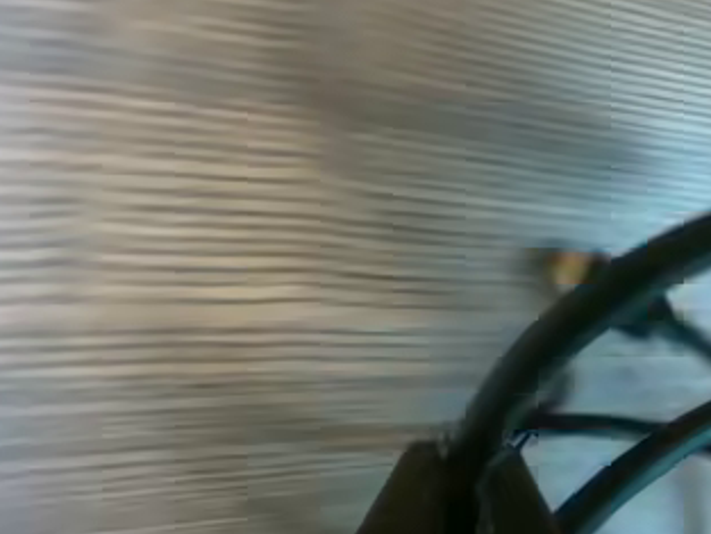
Operator: Is the spot at pixel x=344, y=217 in excess of 72 millimetres from the lens? True or false?
Robot: true
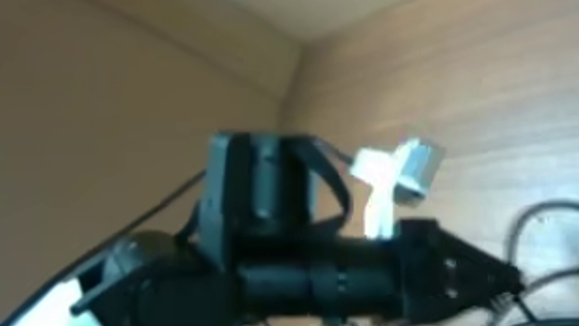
Operator: Is the spot at pixel x=531, y=101 in excess of 200 millimetres from the lens? True or false?
Robot: true
